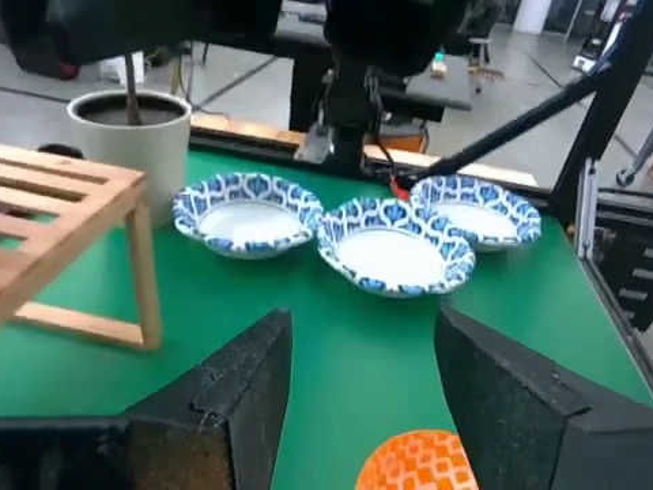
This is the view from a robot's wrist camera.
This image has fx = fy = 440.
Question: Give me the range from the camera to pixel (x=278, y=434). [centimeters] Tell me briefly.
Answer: The depth of pixel (x=278, y=434) is 8.9 centimetres.

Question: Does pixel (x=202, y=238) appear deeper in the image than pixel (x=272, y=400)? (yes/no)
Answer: yes

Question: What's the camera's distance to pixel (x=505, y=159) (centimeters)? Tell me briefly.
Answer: Seen from the camera, pixel (x=505, y=159) lies at a depth of 292.1 centimetres.

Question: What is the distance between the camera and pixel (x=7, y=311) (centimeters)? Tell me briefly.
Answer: The camera is separated from pixel (x=7, y=311) by 20.7 centimetres.

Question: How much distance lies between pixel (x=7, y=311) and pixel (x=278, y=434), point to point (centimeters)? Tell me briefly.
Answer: A string stretched from pixel (x=7, y=311) to pixel (x=278, y=434) would measure 18.5 centimetres.

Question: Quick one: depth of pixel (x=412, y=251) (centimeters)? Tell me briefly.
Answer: The camera is separated from pixel (x=412, y=251) by 55.9 centimetres.

